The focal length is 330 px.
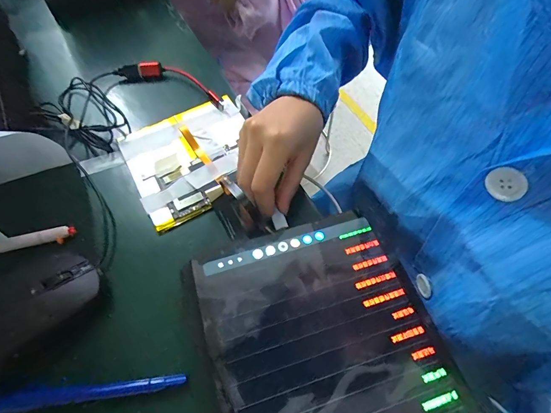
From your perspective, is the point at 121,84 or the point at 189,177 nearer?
the point at 189,177

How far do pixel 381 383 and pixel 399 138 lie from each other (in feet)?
0.579

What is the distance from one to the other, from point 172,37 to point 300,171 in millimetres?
647

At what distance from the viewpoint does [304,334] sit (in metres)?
0.228

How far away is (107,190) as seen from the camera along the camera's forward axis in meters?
0.326

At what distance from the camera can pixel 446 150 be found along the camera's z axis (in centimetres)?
22.2

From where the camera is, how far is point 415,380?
21.2 centimetres

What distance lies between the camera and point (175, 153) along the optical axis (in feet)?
1.111

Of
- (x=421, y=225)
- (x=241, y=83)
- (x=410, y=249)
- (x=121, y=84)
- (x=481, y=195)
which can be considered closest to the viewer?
(x=481, y=195)

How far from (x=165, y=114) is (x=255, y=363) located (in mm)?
302

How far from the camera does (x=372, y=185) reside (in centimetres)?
29.3

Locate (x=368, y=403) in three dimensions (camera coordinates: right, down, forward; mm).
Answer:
(57, 122, 206)

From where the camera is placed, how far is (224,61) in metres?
0.709

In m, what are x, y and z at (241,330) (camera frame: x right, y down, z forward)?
(-0.023, 0.085, 0.228)

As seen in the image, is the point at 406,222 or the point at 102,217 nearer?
the point at 406,222

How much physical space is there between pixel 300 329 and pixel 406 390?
0.075 m

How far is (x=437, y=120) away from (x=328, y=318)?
156 mm

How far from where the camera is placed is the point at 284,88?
0.290 metres

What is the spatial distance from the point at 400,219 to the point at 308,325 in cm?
11.5

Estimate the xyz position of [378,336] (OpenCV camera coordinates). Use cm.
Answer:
(7.0, 8.8, 22.6)

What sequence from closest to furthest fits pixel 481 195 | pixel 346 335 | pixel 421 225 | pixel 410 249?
pixel 481 195
pixel 346 335
pixel 421 225
pixel 410 249

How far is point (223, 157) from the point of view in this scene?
1.080ft

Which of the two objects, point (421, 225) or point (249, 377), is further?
point (421, 225)
